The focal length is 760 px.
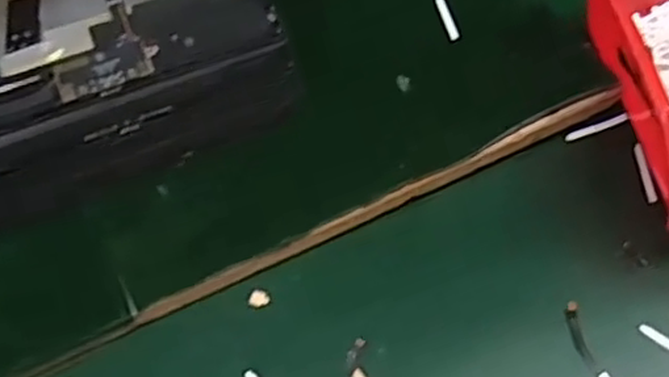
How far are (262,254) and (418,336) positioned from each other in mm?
73

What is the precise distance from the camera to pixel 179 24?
336 mm

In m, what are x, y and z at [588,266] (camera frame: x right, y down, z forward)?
(0.105, 0.032, 0.308)

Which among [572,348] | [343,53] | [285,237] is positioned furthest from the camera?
[343,53]

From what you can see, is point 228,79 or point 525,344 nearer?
point 525,344

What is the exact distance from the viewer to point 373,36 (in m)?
0.38

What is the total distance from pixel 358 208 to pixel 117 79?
0.11 metres

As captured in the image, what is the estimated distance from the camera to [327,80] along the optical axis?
356 millimetres

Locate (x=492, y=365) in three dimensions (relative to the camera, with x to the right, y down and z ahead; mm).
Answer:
(62, 69, 294)

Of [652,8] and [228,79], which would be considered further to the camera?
[652,8]

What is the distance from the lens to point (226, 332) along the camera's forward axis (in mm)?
314

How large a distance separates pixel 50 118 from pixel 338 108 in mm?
118

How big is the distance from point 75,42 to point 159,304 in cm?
11.7

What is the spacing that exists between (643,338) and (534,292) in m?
0.05

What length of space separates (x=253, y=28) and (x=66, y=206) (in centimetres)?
10.7

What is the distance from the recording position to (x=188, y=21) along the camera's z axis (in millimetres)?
336

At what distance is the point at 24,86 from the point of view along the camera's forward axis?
32.5 centimetres

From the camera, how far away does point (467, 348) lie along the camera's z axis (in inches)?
11.74

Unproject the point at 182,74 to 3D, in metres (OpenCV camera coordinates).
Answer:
(-0.062, -0.047, 0.323)

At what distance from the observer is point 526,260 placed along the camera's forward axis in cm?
31.1

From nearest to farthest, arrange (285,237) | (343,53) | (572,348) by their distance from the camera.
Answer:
(572,348) < (285,237) < (343,53)

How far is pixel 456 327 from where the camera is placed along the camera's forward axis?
0.30 m
